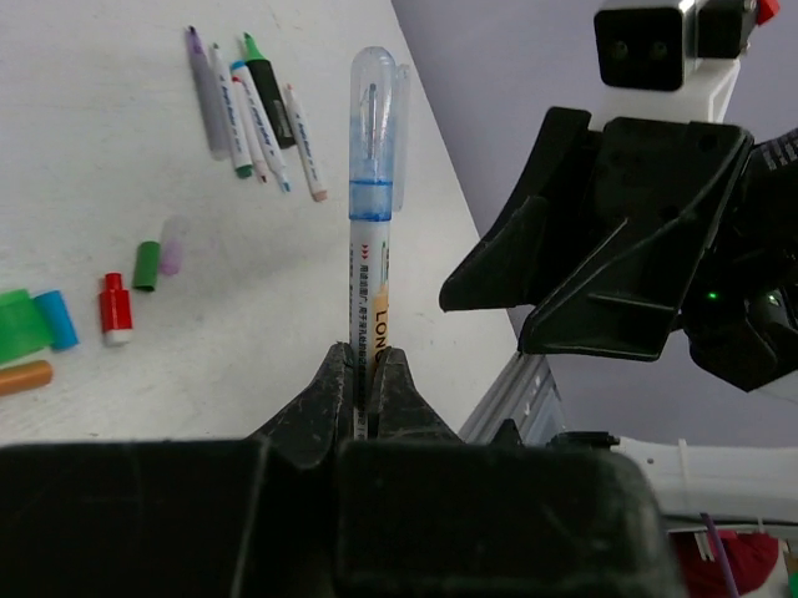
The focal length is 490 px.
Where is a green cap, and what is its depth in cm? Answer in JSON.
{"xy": [26, 335], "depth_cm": 23.8}
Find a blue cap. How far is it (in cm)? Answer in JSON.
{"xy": [51, 304], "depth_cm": 25.2}
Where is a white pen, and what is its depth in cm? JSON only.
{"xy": [272, 155], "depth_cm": 41.1}
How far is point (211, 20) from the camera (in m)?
0.399
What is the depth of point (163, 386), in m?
0.300
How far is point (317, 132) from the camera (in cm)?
47.9
